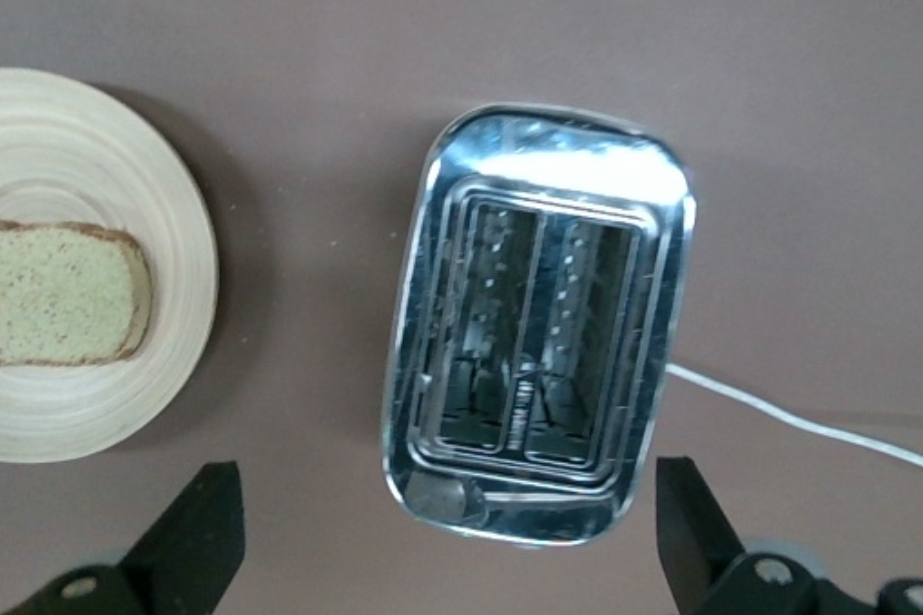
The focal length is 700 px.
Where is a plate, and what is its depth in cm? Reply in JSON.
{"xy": [13, 144], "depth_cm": 54.1}
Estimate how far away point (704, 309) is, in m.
0.57
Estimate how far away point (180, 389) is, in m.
0.58
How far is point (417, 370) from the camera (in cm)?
39.5
